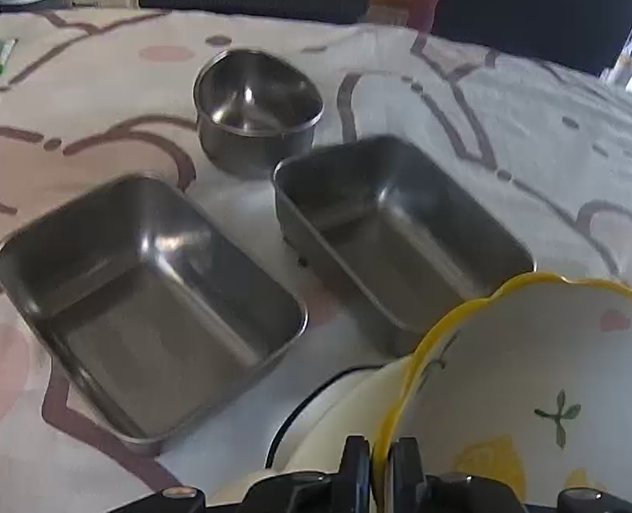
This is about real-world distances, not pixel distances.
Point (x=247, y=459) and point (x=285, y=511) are 181 mm apart.
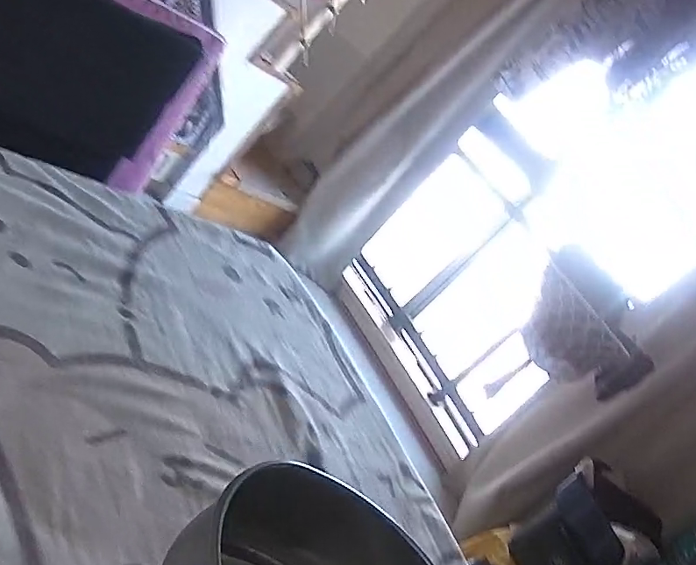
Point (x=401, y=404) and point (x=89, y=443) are 2526 mm apart.
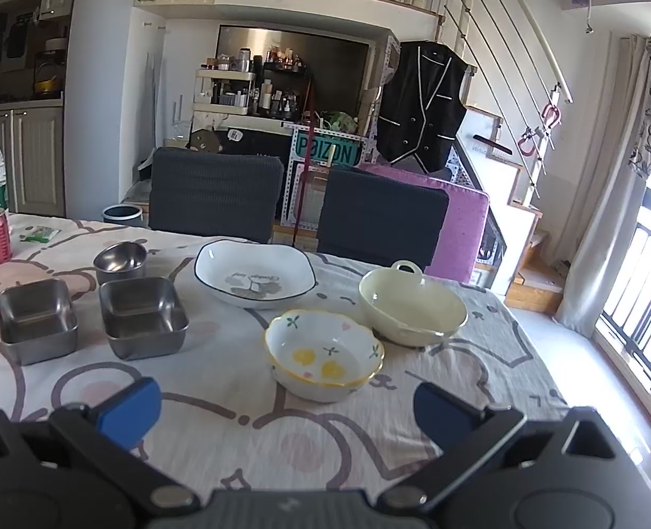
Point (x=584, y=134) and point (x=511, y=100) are 1057 mm apart.
